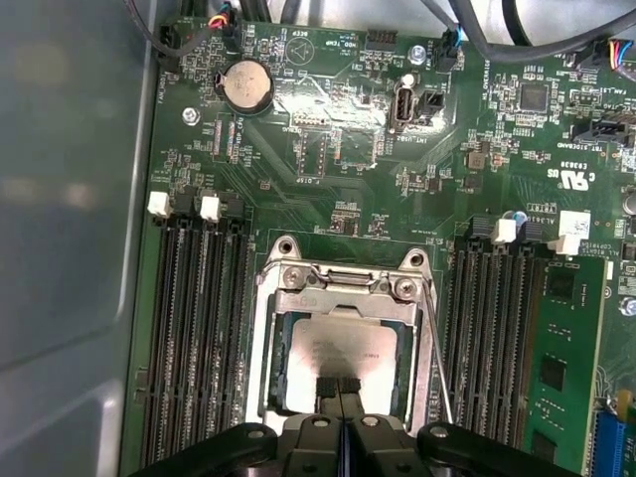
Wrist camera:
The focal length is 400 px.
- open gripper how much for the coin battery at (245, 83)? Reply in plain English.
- 2.4cm or so.
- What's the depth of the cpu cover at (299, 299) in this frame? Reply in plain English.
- The cpu cover at (299, 299) sits about 16.1cm away.
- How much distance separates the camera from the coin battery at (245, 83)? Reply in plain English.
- Around 16.4cm.
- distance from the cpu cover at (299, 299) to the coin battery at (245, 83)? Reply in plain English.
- About 9.2cm apart.
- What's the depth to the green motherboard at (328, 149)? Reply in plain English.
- Roughly 16.9cm from the viewpoint.
